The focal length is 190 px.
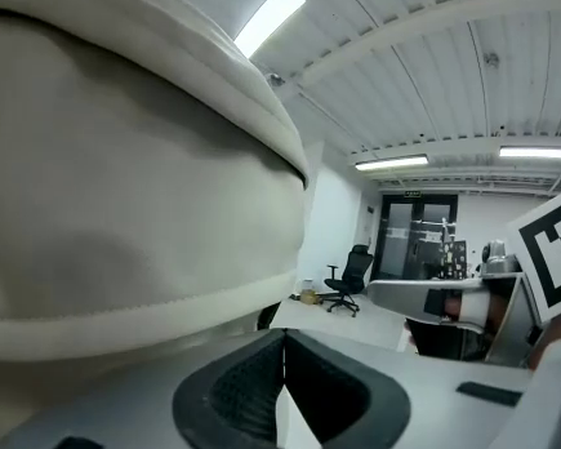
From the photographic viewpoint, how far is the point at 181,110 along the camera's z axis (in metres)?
0.09

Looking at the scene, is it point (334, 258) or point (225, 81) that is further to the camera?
point (334, 258)

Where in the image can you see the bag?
(85, 196)

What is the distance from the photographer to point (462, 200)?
321.7 centimetres

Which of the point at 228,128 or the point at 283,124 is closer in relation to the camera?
the point at 228,128

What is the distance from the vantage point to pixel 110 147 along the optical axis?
0.08 meters

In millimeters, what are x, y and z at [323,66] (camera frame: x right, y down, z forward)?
(420, -1601, 1653)

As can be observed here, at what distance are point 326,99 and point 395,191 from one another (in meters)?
2.99

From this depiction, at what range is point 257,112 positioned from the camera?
119mm

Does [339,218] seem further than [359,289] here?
Yes

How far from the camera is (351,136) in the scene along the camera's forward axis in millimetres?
2972

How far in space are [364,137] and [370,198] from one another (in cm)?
167.5

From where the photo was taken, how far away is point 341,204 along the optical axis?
140.89 inches

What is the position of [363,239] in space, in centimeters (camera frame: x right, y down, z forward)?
(182.4, 31.5, 409.1)

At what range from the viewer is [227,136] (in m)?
0.11

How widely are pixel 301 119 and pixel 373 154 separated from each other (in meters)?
1.42

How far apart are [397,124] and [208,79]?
123.86 inches

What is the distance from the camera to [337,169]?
3499 mm
